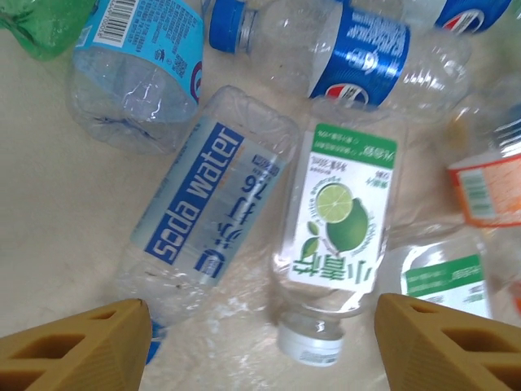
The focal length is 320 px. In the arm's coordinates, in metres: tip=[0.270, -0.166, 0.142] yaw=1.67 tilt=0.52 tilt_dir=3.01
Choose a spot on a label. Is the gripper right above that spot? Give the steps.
Label: pixel (212, 195)
Going straight down, the gripper lands at: (235, 252)
Error right in the picture ≈ -0.015 m
Error up in the picture ≈ 0.037 m
Picture right, in the arm's axes = (cos(yaw), sin(yaw)) = (cos(1.67), sin(1.67)) = (-0.099, 0.995)
Picture up, in the arm's axes = (-sin(yaw), cos(yaw)) = (-0.995, -0.099)
Move = error right * picture right + error up * picture up = -0.015 * (-0.099, 0.995) + 0.037 * (-0.995, -0.099) = (-0.035, -0.019) m
Target = tip + move = (0.270, -0.166) + (-0.035, -0.019) = (0.235, -0.185) m
Distance to move = sqrt((-0.035)^2 + (-0.019)^2) = 0.040 m
Lined up (within 0.02 m)? 0.040 >= 0.02, so no
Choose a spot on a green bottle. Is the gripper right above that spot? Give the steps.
Green bottle: pixel (45, 26)
Going straight down, the gripper lands at: (235, 252)
Error right in the picture ≈ -0.102 m
Error up in the picture ≈ 0.123 m
Picture right, in the arm's axes = (cos(yaw), sin(yaw)) = (cos(1.67), sin(1.67)) = (-0.099, 0.995)
Picture up, in the arm's axes = (-sin(yaw), cos(yaw)) = (-0.995, -0.099)
Move = error right * picture right + error up * picture up = -0.102 * (-0.099, 0.995) + 0.123 * (-0.995, -0.099) = (-0.112, -0.114) m
Target = tip + move = (0.270, -0.166) + (-0.112, -0.114) = (0.158, -0.280) m
Distance to move = sqrt((-0.112)^2 + (-0.114)^2) = 0.160 m
Lined up (within 0.02 m)? 0.160 >= 0.02, so no
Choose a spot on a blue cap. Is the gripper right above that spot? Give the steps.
Blue cap: pixel (226, 16)
Going straight down, the gripper lands at: (235, 252)
Error right in the picture ≈ -0.010 m
Error up in the picture ≈ 0.142 m
Picture right, in the arm's axes = (cos(yaw), sin(yaw)) = (cos(1.67), sin(1.67)) = (-0.099, 0.995)
Picture up, in the arm's axes = (-sin(yaw), cos(yaw)) = (-0.995, -0.099)
Move = error right * picture right + error up * picture up = -0.010 * (-0.099, 0.995) + 0.142 * (-0.995, -0.099) = (-0.140, -0.024) m
Target = tip + move = (0.270, -0.166) + (-0.140, -0.024) = (0.130, -0.190) m
Distance to move = sqrt((-0.140)^2 + (-0.024)^2) = 0.142 m
Lined up (within 0.02 m)? 0.142 >= 0.02, so no
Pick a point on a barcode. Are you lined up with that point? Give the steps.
Barcode: pixel (112, 30)
Going straight down, the gripper lands at: (235, 252)
Error right in the picture ≈ -0.061 m
Error up in the picture ≈ 0.109 m
Picture right, in the arm's axes = (cos(yaw), sin(yaw)) = (cos(1.67), sin(1.67)) = (-0.099, 0.995)
Picture up, in the arm's axes = (-sin(yaw), cos(yaw)) = (-0.995, -0.099)
Move = error right * picture right + error up * picture up = -0.061 * (-0.099, 0.995) + 0.109 * (-0.995, -0.099) = (-0.102, -0.071) m
Target = tip + move = (0.270, -0.166) + (-0.102, -0.071) = (0.168, -0.237) m
Distance to move = sqrt((-0.102)^2 + (-0.071)^2) = 0.124 m
Lined up (within 0.02 m)? 0.124 >= 0.02, so no
